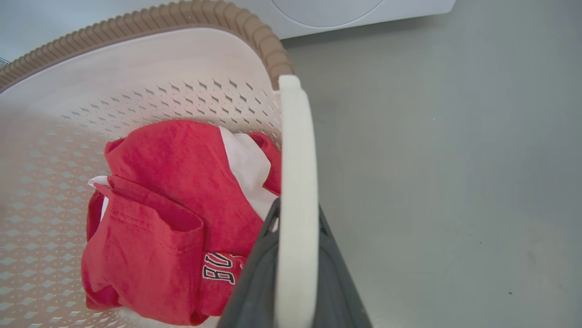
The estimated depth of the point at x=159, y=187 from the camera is 0.176 meters.
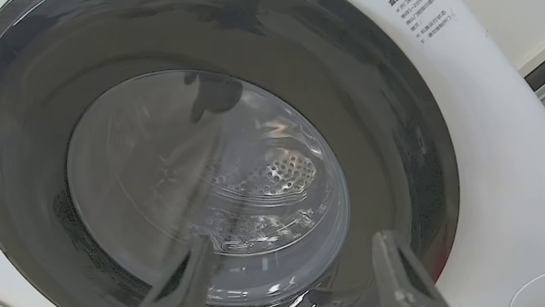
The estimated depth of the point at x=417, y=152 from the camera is 0.331 meters.
